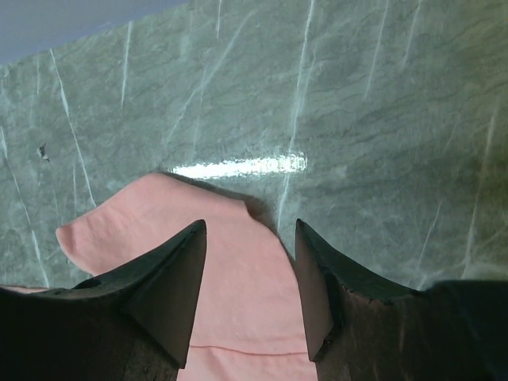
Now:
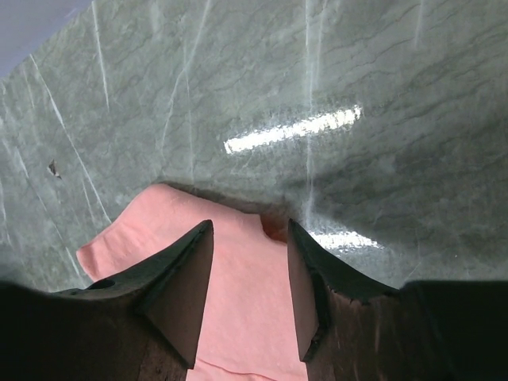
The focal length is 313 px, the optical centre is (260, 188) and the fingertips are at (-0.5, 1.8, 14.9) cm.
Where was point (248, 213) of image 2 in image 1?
[236, 199]
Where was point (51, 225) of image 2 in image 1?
[21, 207]
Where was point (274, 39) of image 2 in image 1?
[275, 77]
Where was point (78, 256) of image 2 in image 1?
[58, 234]
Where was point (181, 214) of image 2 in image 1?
[174, 199]
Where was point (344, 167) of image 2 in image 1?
[312, 171]
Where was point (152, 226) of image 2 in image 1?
[142, 209]
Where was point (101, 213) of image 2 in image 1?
[87, 196]
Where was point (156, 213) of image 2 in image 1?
[149, 198]
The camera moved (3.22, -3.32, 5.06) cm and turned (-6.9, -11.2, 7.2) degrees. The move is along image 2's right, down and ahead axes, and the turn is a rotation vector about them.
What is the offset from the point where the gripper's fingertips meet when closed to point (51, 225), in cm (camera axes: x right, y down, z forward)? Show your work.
Same point in image 1: (21, 207)
Lens distortion: small
With the camera's turn undone = (21, 207) rotated by (6.9, 11.2, -7.2) degrees = (108, 192)
Disparity in x = 108 - 51 = 57 px
Pixels from centre = 108 - 260 = -152 px
Depth = (focal length × move right - pixels from centre × move ahead) / disparity = (313 × 3.22 - (-152) × 5.06) / 57 = (1007.86 - (-769.12)) / 57 = 1776.98 / 57 = 31.2 cm
Right of the camera ≈ -21.1 cm
Down from the camera ≈ 3.7 cm
From the fingertips = (right, down, depth) - fingertips = (-21.1, 3.7, 31.2) - (-0.5, 1.8, 14.9) = (-20.6, 1.9, 16.3) cm
Between the fingers? no
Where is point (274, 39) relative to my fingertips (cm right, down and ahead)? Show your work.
Same point in image 1: (275, 77)
Lens distortion: small
With the camera's turn undone = (275, 77) rotated by (6.9, 11.2, -7.2) degrees = (322, 24)
Disparity in x = 322 - 274 = 48 px
Pixels from centre = 322 - 260 = 62 px
Depth = (focal length × move right - pixels from centre × move ahead) / disparity = (313 × 3.22 - 62 × 5.06) / 48 = (1007.86 - 313.72) / 48 = 694.14 / 48 = 14.5 cm
Right of the camera = (x - centre x) × depth / focal length = (274 - 260) × 14.5 / 313 = 0.6 cm
Down from the camera = (y - centre y) × depth / focal length = (39 - 188) × 14.5 / 313 = -6.9 cm
From the fingertips = (right, down, depth) - fingertips = (0.6, -6.9, 14.5) - (-0.5, 1.8, 14.9) = (1.1, -8.7, -0.4) cm
Between the fingers? no
